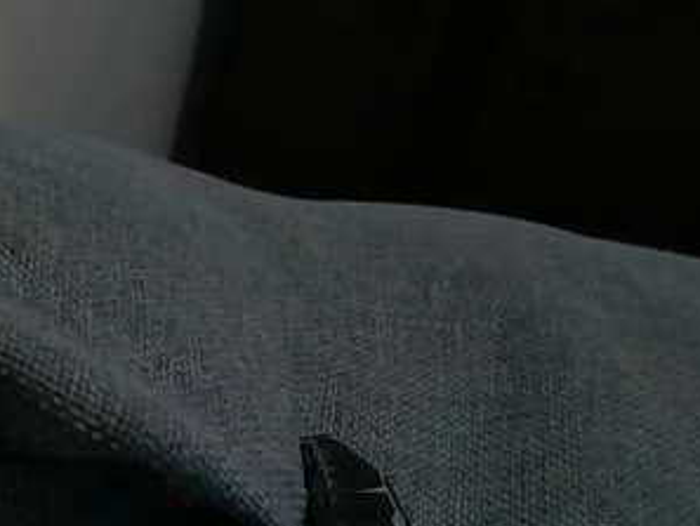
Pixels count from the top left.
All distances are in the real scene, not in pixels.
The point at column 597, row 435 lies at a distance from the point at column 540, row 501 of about 1.5 cm.
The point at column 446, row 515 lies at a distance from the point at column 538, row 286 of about 5.3 cm.
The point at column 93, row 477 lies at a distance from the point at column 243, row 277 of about 4.5 cm.
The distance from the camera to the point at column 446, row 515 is 11.2 cm.
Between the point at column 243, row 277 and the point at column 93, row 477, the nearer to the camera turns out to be the point at column 93, row 477.
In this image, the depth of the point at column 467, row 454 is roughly 12.1 cm.
